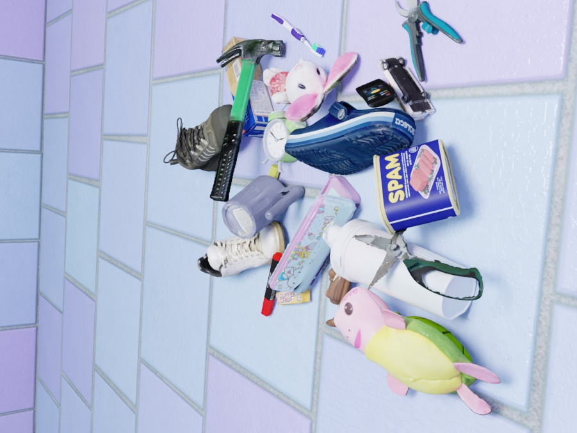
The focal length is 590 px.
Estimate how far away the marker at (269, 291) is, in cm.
111.8
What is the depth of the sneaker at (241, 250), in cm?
116.7
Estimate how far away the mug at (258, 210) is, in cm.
107.1
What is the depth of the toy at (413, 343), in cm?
78.5
